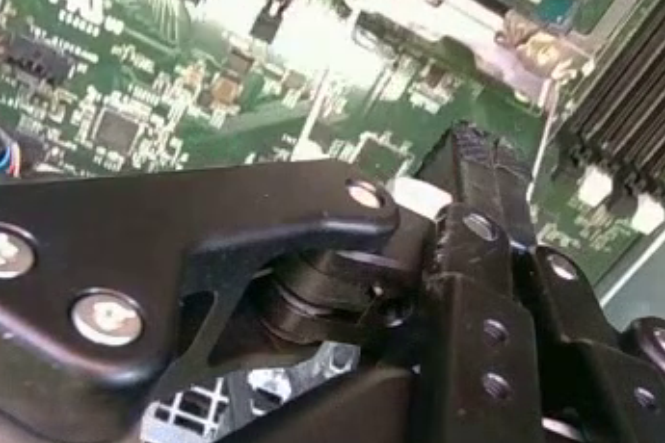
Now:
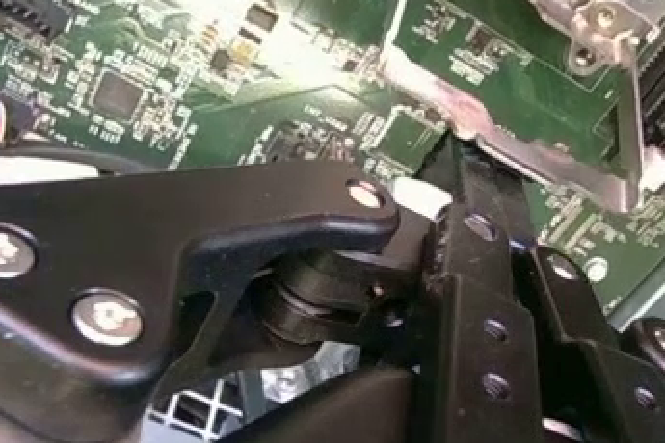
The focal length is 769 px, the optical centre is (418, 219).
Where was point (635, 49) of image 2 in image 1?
[573, 80]
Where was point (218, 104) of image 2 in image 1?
[206, 136]
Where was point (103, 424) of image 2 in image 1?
on the gripper
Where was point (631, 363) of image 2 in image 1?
on the gripper
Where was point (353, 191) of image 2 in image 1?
on the gripper
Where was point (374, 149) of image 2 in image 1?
hidden
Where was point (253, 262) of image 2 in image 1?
on the gripper
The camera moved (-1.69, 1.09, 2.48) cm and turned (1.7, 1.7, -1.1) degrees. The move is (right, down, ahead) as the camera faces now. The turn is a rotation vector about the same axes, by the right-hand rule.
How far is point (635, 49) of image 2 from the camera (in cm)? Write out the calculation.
In image 1: (573, 80)
Lens distortion: small
With the camera's turn undone = (573, 80) rotated by (-1.7, -1.7, 1.1) degrees = (551, 107)
Shift in x = 551 - 635 = -84 px
Pixels from centre = 551 - 418 = 133 px
Depth = (focal length × move right - pixels from centre × move ahead) / shift = (769 × (-1.69) - 133 × 2.48) / (-84) = (-1299.61 - 329.84) / (-84) = -1629.45 / (-84) = 19.4 cm
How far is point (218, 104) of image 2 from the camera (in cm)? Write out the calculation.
In image 1: (206, 136)
Lens distortion: small
With the camera's turn undone = (206, 136) rotated by (-1.7, -1.7, 1.1) degrees = (183, 154)
Shift in y = 154 - 104 = 50 px
Pixels from centre = 154 - 219 = -65 px
Depth = (focal length × move down - pixels from centre × move ahead) / shift = (769 × 1.09 - (-65) × 2.48) / 50 = (838.21 - (-161.2)) / 50 = 999.41 / 50 = 20.0 cm
